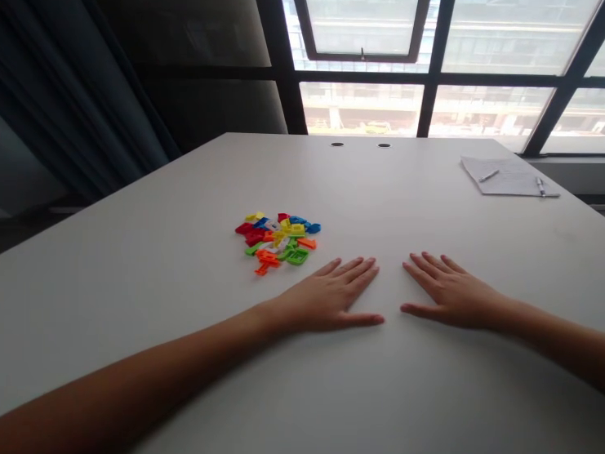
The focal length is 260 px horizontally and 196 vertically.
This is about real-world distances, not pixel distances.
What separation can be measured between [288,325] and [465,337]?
0.224 m

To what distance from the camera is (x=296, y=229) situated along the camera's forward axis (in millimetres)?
549

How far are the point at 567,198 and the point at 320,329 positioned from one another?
0.737 meters

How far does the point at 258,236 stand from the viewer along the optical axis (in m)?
0.551

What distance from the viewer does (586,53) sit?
0.880m

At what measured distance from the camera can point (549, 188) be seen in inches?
21.41

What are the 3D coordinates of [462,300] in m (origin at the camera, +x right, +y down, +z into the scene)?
(0.218, 0.137, 0.318)

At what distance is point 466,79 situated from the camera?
1204 mm

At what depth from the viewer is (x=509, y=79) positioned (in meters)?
1.162

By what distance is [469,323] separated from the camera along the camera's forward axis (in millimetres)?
301

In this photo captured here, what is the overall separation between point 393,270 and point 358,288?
8.3 cm

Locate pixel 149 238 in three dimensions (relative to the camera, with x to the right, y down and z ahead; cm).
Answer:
(-40.4, 3.7, 88.2)

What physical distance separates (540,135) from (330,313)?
2.003 metres

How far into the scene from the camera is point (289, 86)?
1.478 meters

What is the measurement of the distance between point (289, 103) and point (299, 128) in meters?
0.194

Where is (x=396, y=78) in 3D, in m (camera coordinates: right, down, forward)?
(0.513, -1.122, 1.272)

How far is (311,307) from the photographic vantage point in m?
0.360

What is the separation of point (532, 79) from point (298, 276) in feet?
6.412
